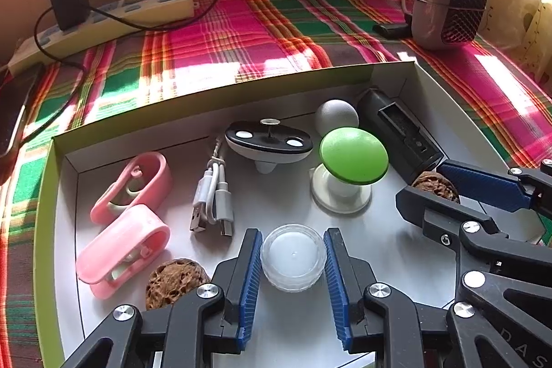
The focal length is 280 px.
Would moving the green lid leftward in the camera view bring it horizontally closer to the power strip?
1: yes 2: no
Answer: 1
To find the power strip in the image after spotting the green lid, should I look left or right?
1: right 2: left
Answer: 2
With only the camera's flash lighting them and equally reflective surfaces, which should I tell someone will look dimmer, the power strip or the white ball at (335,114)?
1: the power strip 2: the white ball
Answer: 1
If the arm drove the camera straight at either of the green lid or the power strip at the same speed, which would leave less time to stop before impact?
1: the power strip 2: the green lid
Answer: 2
